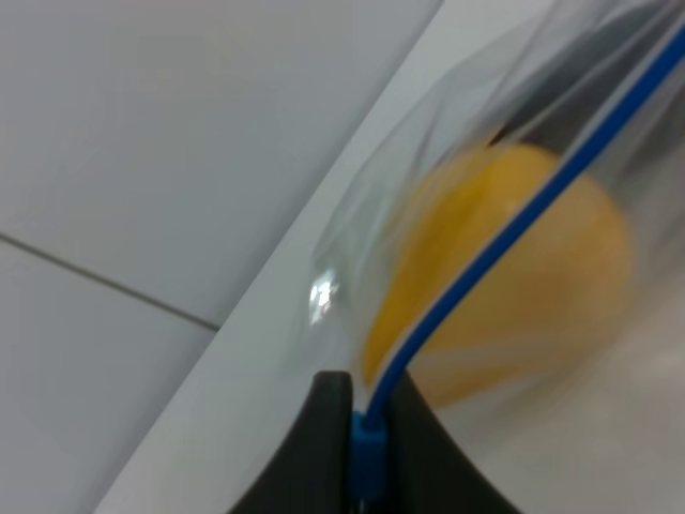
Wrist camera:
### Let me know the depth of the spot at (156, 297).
38.0 centimeters

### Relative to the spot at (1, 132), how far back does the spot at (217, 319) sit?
8.7 centimeters

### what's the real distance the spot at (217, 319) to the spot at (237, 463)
10.6 centimeters

